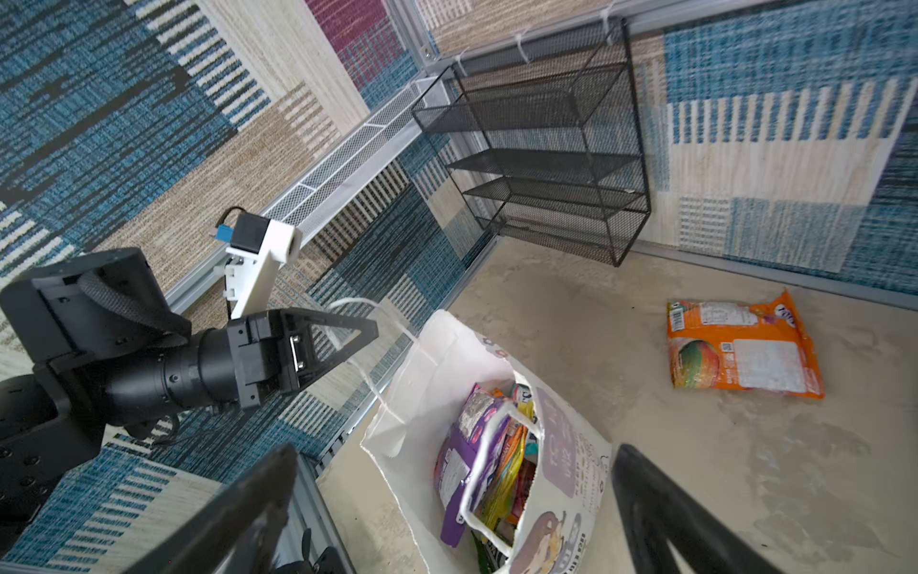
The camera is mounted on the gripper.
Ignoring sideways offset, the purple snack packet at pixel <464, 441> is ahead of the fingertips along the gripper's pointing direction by 18.3 cm.
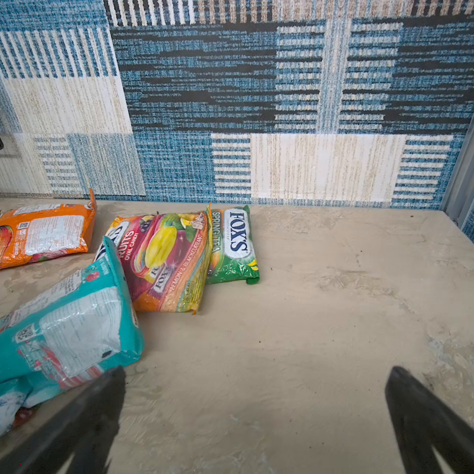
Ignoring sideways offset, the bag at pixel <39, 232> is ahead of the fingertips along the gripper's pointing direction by 25.3 cm.
